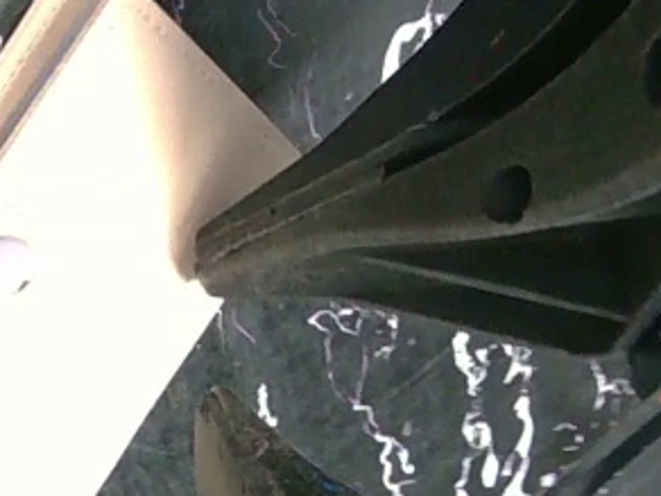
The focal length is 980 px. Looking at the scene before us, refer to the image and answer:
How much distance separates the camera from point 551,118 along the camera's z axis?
0.138 metres

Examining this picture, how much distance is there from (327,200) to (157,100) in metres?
0.039

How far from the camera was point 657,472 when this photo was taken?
475 mm

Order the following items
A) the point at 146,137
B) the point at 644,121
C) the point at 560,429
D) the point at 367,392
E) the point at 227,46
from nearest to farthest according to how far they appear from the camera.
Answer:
the point at 644,121
the point at 146,137
the point at 227,46
the point at 367,392
the point at 560,429

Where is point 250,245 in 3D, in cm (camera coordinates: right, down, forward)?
(-1.6, 0.0, 18.8)

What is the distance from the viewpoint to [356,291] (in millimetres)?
196

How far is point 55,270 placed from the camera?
0.183 meters

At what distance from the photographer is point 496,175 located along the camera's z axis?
14.7cm

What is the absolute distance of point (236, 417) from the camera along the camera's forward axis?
0.405 ft

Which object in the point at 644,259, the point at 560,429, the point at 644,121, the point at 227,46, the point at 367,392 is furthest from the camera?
the point at 560,429

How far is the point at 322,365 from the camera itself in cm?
28.2

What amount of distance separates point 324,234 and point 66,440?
7.6cm

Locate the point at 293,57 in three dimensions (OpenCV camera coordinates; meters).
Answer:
(-0.009, -0.044, 0.232)

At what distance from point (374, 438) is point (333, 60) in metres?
0.127

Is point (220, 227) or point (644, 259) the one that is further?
point (220, 227)

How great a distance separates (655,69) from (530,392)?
261 mm

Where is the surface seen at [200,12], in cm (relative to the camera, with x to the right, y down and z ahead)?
(-2.8, -5.0, 20.9)

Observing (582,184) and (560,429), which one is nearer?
(582,184)

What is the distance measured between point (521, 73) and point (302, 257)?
0.051 metres

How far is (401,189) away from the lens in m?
0.161

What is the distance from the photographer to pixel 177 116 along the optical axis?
0.622ft

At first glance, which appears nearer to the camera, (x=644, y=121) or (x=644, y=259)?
(x=644, y=121)

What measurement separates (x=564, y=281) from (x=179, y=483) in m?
0.127
